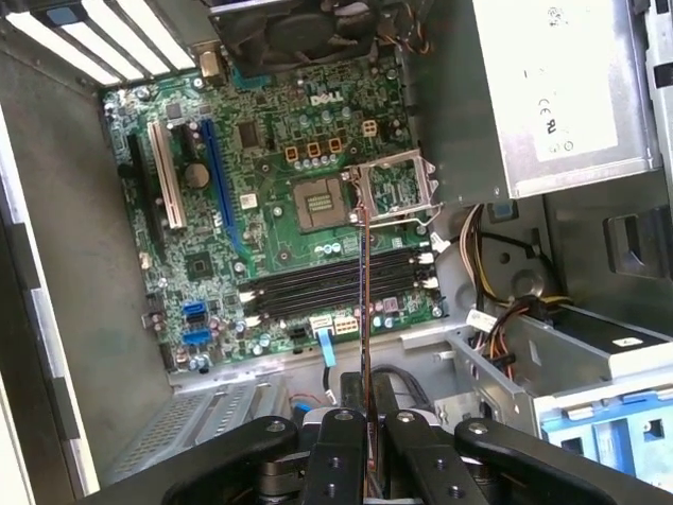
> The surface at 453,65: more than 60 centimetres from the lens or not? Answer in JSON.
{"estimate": false}
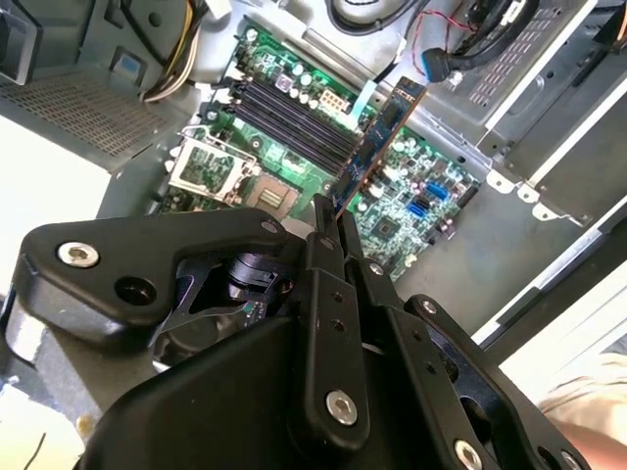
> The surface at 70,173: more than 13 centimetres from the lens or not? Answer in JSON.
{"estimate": true}
